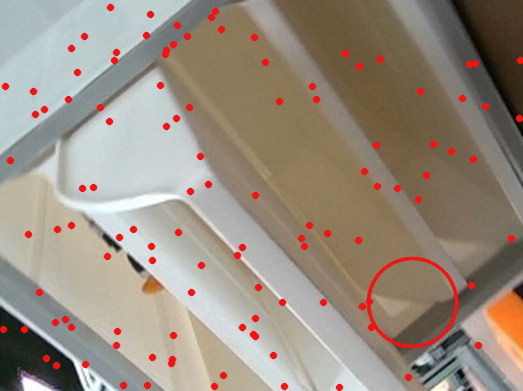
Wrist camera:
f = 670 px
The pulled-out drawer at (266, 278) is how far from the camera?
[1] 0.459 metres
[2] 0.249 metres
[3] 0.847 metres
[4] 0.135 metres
[2] 0.249 metres
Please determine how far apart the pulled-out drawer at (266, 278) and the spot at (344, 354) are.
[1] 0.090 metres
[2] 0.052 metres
[2] 0.052 metres
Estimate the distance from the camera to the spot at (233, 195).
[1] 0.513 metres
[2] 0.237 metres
[2] 0.237 metres
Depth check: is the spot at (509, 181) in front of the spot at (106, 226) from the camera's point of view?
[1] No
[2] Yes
[1] No
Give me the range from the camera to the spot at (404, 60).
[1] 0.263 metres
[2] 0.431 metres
[2] 0.431 metres
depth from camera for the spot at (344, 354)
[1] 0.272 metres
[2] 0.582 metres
[1] 0.272 metres
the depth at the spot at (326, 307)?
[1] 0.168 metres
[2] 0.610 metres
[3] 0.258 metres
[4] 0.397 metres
[3] 0.258 metres
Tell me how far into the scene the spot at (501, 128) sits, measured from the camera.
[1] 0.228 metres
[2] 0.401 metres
[2] 0.401 metres
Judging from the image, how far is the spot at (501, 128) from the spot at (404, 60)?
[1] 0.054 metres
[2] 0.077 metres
[2] 0.077 metres
